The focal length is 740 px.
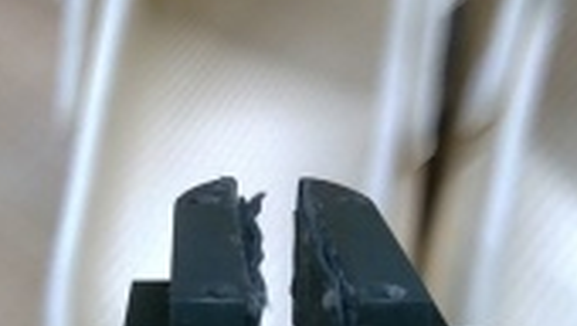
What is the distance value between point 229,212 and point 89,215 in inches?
5.55

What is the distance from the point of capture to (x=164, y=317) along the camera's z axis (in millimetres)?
88

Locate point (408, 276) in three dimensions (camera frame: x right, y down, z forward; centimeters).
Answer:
(1.3, 1.3, 8.4)

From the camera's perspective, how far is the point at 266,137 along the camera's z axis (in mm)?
238

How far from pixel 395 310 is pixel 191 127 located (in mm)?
171

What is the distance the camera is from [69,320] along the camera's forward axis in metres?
0.21

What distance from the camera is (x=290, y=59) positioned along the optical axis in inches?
9.60

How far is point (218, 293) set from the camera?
8.0 cm

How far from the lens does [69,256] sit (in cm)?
22.3

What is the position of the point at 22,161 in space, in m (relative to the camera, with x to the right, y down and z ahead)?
(-0.091, -0.001, 0.245)

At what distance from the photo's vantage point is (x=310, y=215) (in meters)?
0.10

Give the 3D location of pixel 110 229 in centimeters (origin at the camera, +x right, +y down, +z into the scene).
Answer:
(-5.6, 2.1, 22.7)

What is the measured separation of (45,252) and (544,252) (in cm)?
14.9

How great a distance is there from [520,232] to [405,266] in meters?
0.15

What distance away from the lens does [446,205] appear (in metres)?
0.22

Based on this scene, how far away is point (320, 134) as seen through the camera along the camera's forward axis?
23.7 cm
